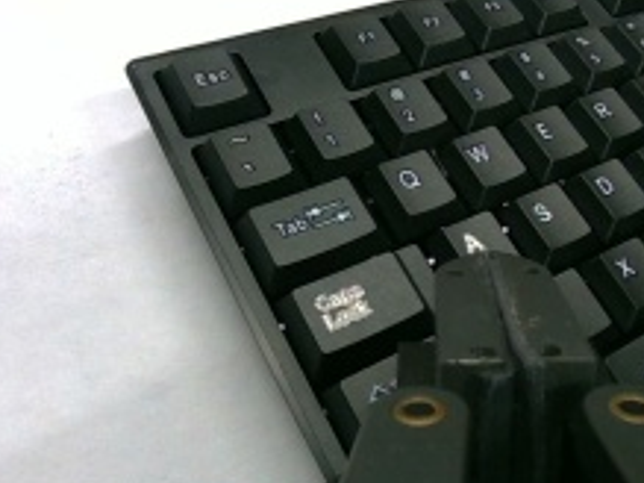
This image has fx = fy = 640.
From the viewpoint of this photo, the point at x=436, y=237 is 13.0 cm away.
In this image, the depth of the point at x=516, y=222 is roughly 13.3 cm.
Measured point to point, the point at x=436, y=237 and the point at x=389, y=225 are 1.1 cm apart.
The camera sees the point at x=98, y=107 at a depth of 16.6 cm.
